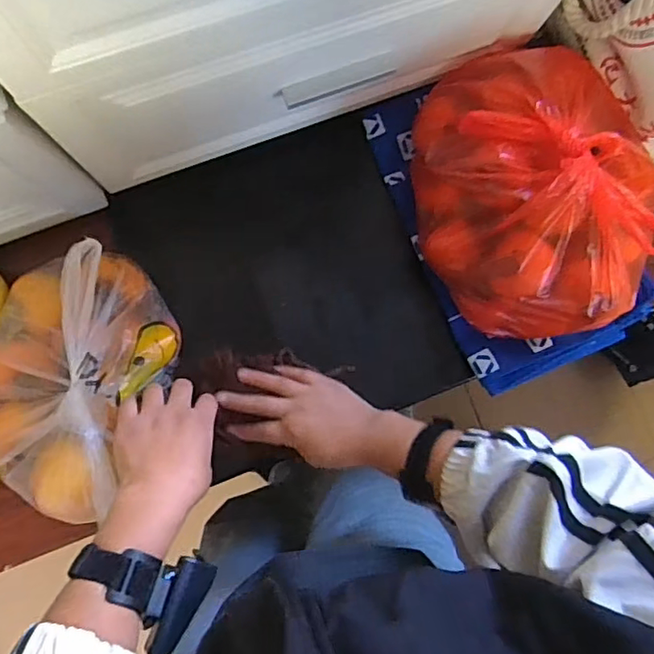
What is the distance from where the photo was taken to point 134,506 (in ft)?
1.37

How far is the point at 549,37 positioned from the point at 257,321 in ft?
1.54

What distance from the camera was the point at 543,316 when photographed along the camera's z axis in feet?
1.82

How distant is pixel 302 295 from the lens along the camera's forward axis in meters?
0.62

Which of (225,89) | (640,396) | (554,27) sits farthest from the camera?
(640,396)

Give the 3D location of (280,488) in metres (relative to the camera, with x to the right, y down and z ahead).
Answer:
(-0.085, 0.298, 1.043)

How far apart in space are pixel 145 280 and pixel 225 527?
47.9 cm

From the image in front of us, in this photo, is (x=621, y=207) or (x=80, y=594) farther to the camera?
(x=621, y=207)

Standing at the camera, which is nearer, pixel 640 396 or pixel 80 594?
pixel 80 594

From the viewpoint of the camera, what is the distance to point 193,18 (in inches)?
14.50

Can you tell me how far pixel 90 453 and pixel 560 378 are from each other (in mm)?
1204

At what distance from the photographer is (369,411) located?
540mm

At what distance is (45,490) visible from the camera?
1.660 ft

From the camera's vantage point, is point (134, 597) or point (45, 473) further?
point (45, 473)

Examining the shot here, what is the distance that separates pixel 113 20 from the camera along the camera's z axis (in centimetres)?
34.4

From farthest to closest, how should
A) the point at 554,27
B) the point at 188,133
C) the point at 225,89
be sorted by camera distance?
1. the point at 554,27
2. the point at 188,133
3. the point at 225,89

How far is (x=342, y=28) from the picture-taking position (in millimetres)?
437

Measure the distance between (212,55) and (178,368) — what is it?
300 millimetres

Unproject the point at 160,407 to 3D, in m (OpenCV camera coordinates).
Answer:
(-0.148, 0.072, 0.507)

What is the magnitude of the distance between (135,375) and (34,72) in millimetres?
258

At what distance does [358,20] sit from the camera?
437mm

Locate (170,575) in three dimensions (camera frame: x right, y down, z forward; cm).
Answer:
(-11.7, 18.7, 42.6)

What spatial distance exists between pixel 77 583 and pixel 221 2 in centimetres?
39.5
